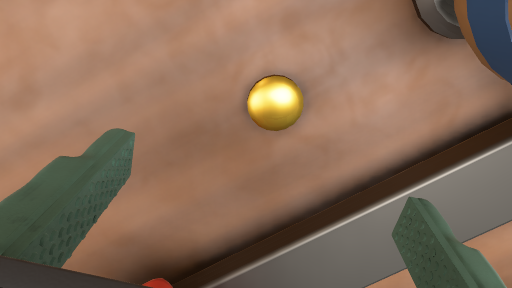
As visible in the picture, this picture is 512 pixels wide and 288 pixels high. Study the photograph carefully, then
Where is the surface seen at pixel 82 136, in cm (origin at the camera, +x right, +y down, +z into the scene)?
(-11.3, -0.5, 24.3)

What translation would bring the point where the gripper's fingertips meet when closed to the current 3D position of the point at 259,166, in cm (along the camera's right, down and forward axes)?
(-0.3, -0.1, 10.5)

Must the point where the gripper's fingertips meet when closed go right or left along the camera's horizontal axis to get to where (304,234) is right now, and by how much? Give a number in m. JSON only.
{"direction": "right", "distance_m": 0.026}

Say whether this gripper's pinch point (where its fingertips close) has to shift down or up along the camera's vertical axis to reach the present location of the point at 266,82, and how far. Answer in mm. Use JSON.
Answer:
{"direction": "up", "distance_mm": 55}

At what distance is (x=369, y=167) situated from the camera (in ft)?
0.856

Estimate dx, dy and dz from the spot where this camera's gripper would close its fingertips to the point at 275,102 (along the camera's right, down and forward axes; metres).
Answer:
(0.007, -0.043, 0.081)

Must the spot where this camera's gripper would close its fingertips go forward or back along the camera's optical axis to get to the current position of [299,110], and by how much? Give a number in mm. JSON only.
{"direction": "forward", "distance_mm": 85}

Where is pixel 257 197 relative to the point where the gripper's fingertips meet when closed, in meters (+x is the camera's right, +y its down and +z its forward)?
(-0.004, 0.021, 0.113)

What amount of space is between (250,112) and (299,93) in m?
0.033

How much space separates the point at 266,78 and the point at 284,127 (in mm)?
34

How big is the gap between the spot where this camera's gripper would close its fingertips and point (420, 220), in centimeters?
5.8

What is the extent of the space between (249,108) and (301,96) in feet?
0.110

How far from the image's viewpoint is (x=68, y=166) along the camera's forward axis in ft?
0.364

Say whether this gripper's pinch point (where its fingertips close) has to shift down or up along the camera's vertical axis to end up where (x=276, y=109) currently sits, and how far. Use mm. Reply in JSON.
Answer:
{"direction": "up", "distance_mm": 39}

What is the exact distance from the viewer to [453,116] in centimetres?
25.0

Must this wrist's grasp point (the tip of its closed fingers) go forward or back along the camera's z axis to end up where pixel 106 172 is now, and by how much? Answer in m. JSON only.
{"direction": "back", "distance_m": 0.033}

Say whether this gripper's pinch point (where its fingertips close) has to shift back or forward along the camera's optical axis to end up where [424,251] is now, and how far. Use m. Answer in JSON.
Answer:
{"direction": "back", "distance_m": 0.023}

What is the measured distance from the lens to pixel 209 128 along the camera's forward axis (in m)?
0.245

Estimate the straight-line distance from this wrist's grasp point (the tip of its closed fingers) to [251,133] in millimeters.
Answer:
99

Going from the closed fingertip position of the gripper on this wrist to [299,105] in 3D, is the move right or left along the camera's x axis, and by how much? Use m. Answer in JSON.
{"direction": "right", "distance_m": 0.022}
